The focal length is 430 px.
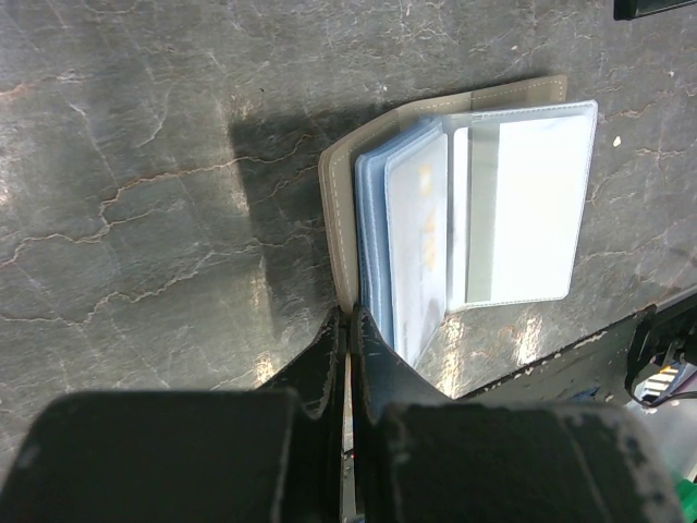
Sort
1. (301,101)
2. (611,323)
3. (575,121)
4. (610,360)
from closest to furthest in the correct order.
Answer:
(301,101), (575,121), (611,323), (610,360)

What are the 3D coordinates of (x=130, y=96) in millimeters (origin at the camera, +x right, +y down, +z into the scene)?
(-64, -47, 120)

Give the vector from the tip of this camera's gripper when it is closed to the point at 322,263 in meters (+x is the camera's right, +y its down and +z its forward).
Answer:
(-0.011, -0.019, 0.027)

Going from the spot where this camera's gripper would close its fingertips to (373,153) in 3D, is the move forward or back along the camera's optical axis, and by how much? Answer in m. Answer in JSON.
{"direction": "back", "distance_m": 0.021}

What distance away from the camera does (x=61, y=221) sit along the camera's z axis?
0.12 meters

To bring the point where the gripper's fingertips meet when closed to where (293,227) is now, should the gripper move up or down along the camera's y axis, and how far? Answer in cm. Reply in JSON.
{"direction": "up", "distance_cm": 3.3}

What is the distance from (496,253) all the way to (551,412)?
0.17 metres

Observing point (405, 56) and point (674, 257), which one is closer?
point (405, 56)

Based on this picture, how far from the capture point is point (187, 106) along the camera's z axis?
0.423ft

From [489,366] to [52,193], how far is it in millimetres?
247

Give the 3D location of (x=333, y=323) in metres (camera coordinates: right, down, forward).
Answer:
(-0.006, 0.018, 0.129)

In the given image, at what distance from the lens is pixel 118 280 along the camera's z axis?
137mm

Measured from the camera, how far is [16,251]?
120mm

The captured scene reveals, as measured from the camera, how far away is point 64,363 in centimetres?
13.8

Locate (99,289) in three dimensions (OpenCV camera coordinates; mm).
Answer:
(-82, 8, 135)

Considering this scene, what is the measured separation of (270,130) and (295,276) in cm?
5.7

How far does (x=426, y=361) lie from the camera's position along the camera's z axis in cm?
23.7

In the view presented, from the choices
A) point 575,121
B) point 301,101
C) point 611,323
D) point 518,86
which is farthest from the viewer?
point 611,323

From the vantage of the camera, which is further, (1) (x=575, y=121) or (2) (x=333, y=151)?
(1) (x=575, y=121)

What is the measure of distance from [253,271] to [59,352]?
67mm

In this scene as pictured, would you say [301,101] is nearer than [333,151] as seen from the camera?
No

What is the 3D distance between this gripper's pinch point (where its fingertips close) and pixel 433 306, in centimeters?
4.9

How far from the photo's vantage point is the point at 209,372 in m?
0.17

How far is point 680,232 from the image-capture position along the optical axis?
35.2 cm

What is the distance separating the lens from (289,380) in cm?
8.5

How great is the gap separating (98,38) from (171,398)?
11.8 centimetres
